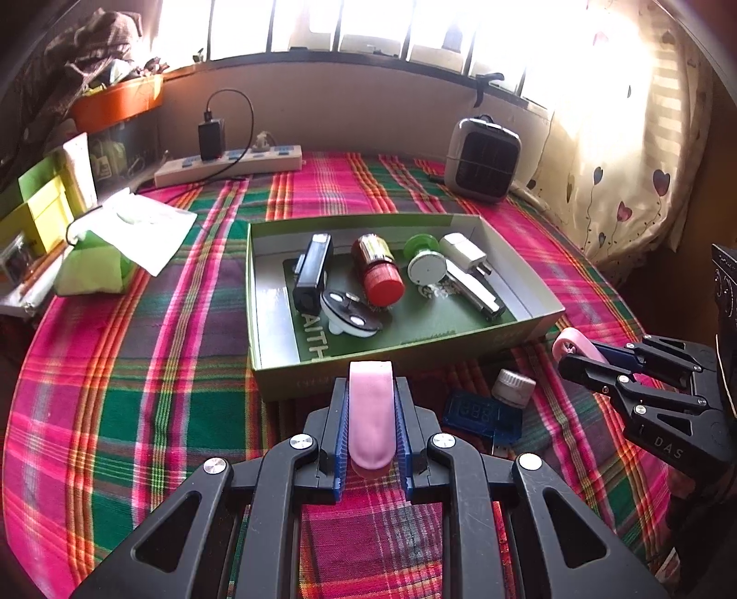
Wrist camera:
Q: Is the white bottle cap @ (514, 390) at less than 33 cm from the camera?
A: yes
Q: Give me the range from the camera to the green cardboard box @ (461, 343). Roughly is fine.
A: approximately 17 cm
Q: Of the two, the blue USB meter @ (484, 415) and the spot at pixel (186, 242), which is closest to the camera?
A: the blue USB meter @ (484, 415)
Q: Would you say the white charger @ (465, 251) or the red-capped jar @ (379, 272) is farther from the camera?
A: the white charger
Q: Distance from camera to the small heater @ (482, 159): does it exceed 20 cm?
A: yes
Q: Tell me by how much the power strip @ (236, 168) is farther from the camera than the spot at pixel (595, 383). Roughly is fine.
A: approximately 24 cm
Q: How far does the camera sit from the spot at pixel (505, 449)? Roughly is fine.
A: approximately 15 cm
